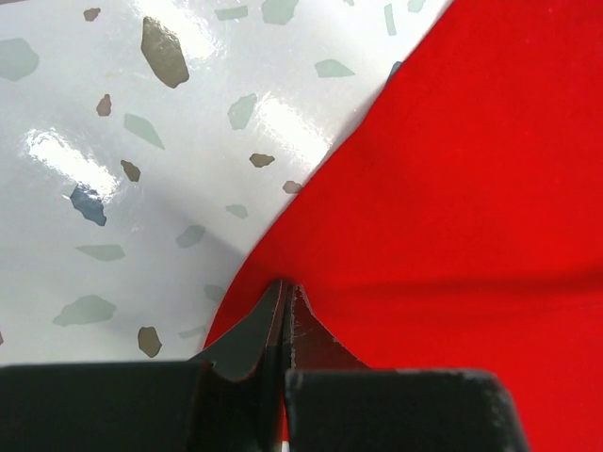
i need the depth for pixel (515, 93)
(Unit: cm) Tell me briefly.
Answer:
Close to 15.6 centimeters.
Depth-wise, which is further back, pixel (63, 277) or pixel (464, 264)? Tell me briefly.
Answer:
Pixel (464, 264), I'd say.
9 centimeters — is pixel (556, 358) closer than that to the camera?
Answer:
No
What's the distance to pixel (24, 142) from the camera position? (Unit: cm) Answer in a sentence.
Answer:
Pixel (24, 142) sits about 11.4 centimeters away.
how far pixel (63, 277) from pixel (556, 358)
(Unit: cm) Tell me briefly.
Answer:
Around 25.3 centimeters, point to point.
